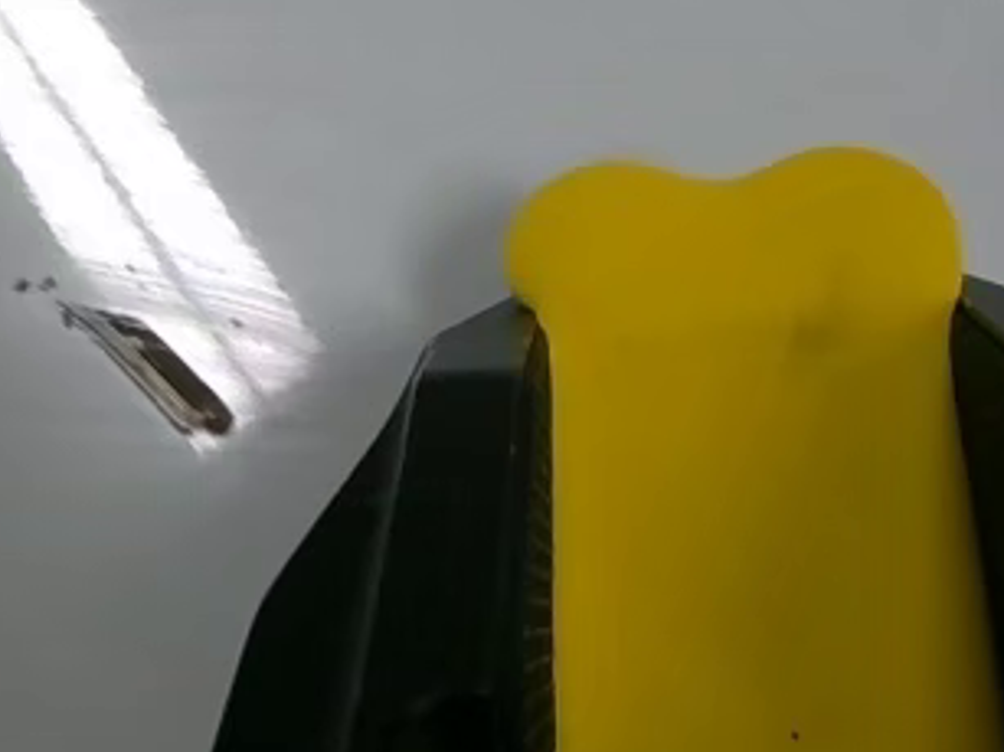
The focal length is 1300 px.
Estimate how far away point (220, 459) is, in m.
0.11
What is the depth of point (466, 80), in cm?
12.3
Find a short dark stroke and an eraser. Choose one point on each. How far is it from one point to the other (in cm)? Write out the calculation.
Short dark stroke: at (148, 364), depth ~ 10.8 cm
Eraser: at (730, 518), depth ~ 8.3 cm
Offset in the image plane ~ 4.7 cm
Depth offset = 10.8 - 8.3 = 2.5 cm
Straight-line distance = sqrt(offset in the image plane**2 + depth offset**2) = sqrt(4.7**2 + 2.5**2) = 5.3 cm
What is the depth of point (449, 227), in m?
0.12
